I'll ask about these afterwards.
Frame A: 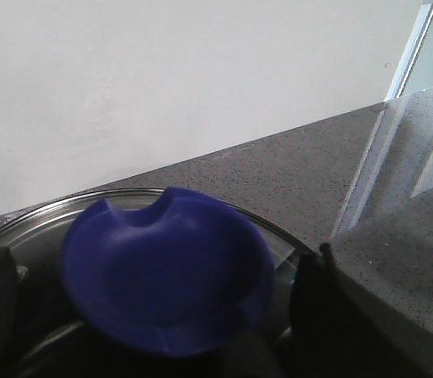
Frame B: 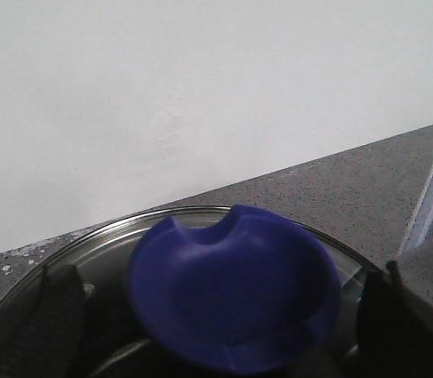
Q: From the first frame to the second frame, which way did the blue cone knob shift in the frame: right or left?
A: Right.
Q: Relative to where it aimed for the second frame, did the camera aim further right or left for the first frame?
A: Right.
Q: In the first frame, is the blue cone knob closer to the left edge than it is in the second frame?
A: Yes.
